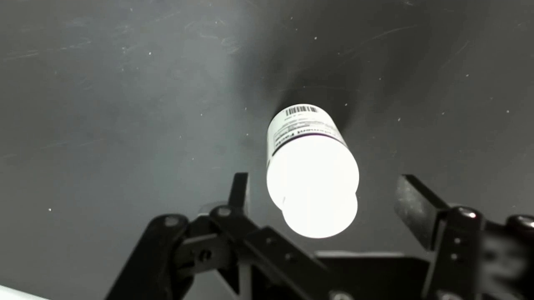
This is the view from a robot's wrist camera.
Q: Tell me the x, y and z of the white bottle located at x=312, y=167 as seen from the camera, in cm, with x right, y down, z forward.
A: (2.4, 0.9, 17.1)
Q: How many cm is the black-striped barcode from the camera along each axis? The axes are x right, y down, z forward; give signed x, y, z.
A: (2.0, -3.1, 22.7)
